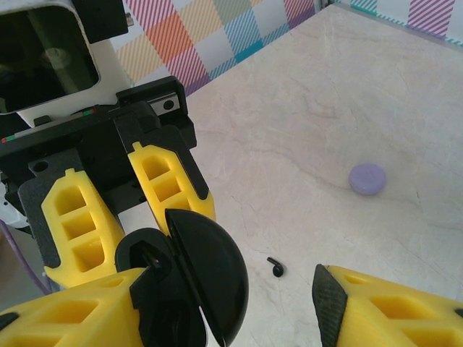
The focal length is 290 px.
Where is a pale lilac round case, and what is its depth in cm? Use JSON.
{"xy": [368, 178], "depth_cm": 41.0}
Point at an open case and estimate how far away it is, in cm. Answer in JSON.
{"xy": [196, 283], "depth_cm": 9.6}
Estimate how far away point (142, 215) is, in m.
0.55
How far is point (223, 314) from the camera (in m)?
0.09
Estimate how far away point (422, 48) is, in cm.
53.2
